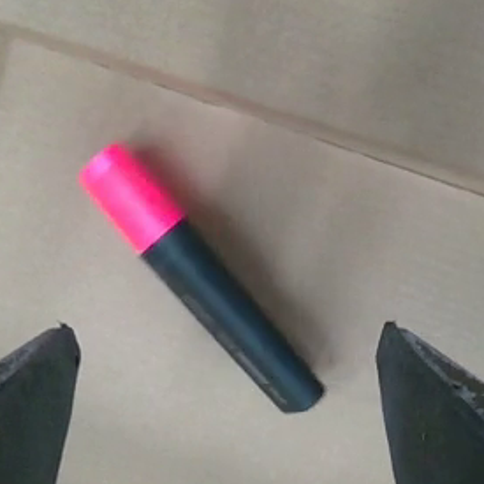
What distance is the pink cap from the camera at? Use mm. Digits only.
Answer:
217
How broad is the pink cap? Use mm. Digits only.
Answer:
19
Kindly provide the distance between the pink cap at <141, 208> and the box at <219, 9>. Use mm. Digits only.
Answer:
80
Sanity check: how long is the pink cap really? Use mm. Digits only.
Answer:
32
